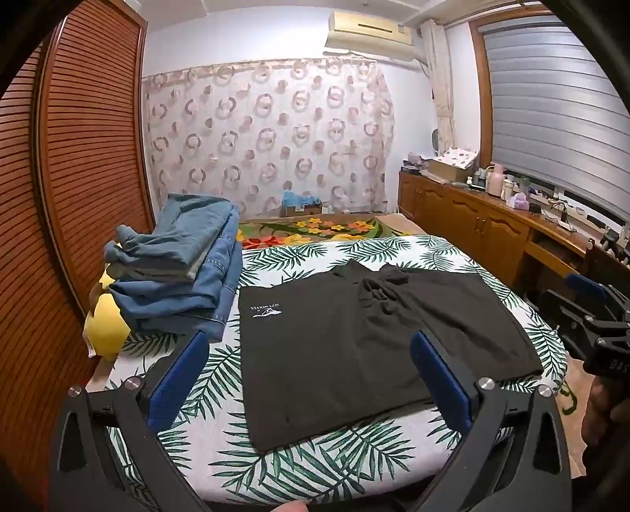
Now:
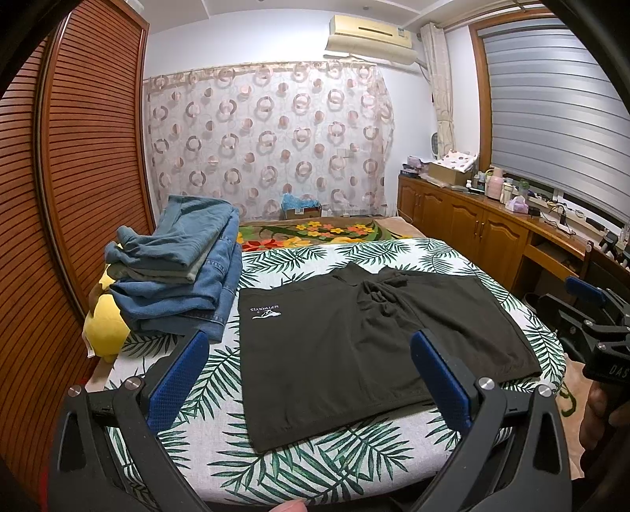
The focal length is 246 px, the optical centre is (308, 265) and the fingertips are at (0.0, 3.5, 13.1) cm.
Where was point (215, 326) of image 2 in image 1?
[215, 325]
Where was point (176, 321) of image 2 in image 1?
[177, 320]
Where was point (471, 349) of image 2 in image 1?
[473, 346]
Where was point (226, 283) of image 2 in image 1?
[226, 282]
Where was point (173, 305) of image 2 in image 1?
[173, 304]
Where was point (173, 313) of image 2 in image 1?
[173, 312]
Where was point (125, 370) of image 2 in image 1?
[125, 370]
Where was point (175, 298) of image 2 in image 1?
[175, 297]
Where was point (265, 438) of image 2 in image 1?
[266, 438]
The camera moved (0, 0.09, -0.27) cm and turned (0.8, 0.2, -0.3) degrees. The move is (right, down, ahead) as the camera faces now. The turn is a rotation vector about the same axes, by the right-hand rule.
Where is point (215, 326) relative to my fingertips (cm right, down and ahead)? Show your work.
Match in image 1: (215, 325)
Lens distortion: small
Corrected for the turn = (215, 325) rotated by (-0.8, -0.2, 0.3) degrees = (213, 328)
Parallax in x = 213 - 215 = -2 px, too small to triangulate
Depth ~ 28.1 cm
Right of the camera ~ -11.5 cm
Down from the camera ~ 7.5 cm
From the fingertips = (right, down, depth) - fingertips = (-11.5, 7.5, 28.1) - (0.0, 3.5, 13.1) = (-11.5, 4.0, 15.0) cm
Between the fingers? no
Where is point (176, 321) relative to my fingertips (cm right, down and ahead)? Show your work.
Match in image 1: (177, 320)
Lens distortion: too large to triangulate
Depth ~ 26.4 cm
Right of the camera ~ -16.1 cm
Down from the camera ~ 6.9 cm
From the fingertips = (right, down, depth) - fingertips = (-16.1, 6.9, 26.4) - (0.0, 3.5, 13.1) = (-16.1, 3.4, 13.3) cm
Between the fingers? no
